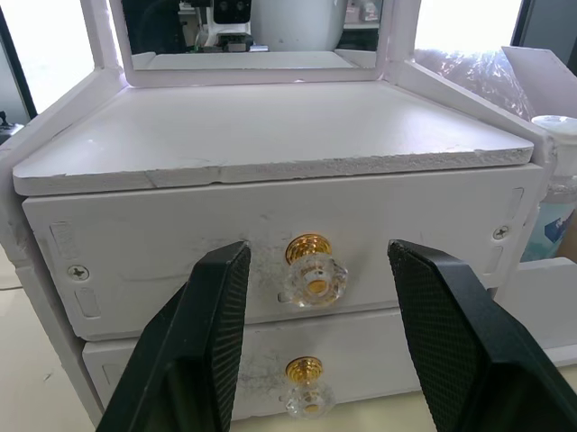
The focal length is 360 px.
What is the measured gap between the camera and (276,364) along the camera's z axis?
0.13 metres

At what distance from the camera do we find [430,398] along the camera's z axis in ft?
0.24

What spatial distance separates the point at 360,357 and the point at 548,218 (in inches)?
4.15

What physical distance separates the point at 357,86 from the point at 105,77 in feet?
0.43

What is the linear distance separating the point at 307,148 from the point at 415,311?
0.176 feet

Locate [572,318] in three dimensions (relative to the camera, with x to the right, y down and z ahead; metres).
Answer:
(0.127, 0.046, 0.156)

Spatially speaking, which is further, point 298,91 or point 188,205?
point 298,91

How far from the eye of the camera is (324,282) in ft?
0.33

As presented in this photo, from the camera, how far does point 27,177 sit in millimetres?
89

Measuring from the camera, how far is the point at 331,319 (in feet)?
0.41

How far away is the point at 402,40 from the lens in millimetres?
193

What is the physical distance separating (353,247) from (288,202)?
26 millimetres

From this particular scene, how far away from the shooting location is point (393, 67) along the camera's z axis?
0.20 metres

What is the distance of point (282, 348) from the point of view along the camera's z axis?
0.13 m

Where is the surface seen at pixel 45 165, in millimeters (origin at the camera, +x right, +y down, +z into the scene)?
(-65, -14, 95)

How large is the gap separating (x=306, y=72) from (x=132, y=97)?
3.80 inches

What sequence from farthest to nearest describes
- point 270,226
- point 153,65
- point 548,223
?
point 153,65 → point 548,223 → point 270,226

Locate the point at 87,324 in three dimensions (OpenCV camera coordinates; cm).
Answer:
(-6.1, 3.4, 11.0)

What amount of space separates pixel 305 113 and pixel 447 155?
0.06 metres

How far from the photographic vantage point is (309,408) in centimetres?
12.8

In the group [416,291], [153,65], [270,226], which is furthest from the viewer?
[153,65]

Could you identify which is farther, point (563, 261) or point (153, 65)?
point (153, 65)

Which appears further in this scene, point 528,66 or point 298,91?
point 528,66
